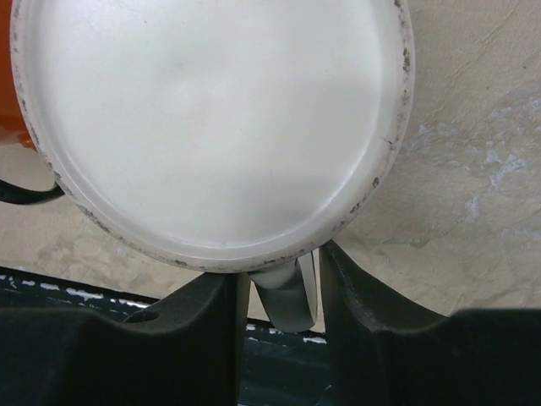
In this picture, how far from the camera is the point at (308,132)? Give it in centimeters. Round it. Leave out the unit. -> 9
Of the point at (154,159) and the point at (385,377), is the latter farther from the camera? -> no
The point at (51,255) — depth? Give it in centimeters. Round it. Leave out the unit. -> 25
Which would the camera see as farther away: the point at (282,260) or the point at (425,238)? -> point at (425,238)
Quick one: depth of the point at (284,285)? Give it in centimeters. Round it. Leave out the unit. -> 11
